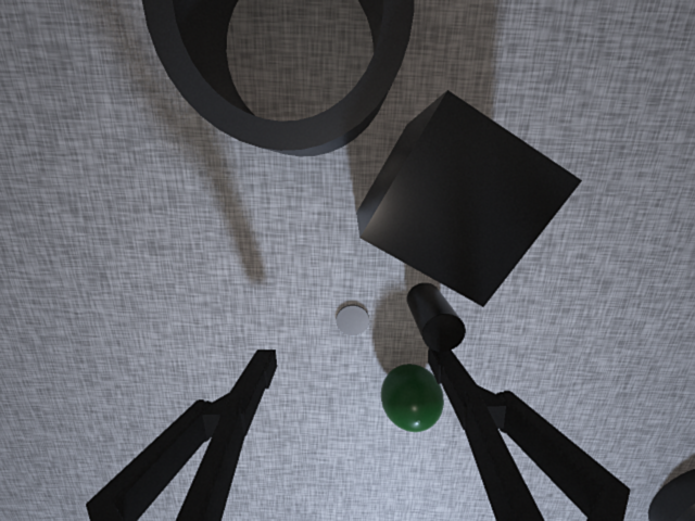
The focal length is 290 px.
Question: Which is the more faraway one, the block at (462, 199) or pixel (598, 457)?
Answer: pixel (598, 457)

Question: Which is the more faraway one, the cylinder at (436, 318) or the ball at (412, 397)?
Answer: ball

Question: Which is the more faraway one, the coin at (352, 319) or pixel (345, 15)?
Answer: coin at (352, 319)

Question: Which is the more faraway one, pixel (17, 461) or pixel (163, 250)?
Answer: pixel (17, 461)

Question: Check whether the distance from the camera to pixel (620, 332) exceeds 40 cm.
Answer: no

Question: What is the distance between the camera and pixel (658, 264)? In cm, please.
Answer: 18.1

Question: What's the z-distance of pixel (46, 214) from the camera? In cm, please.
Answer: 17.6

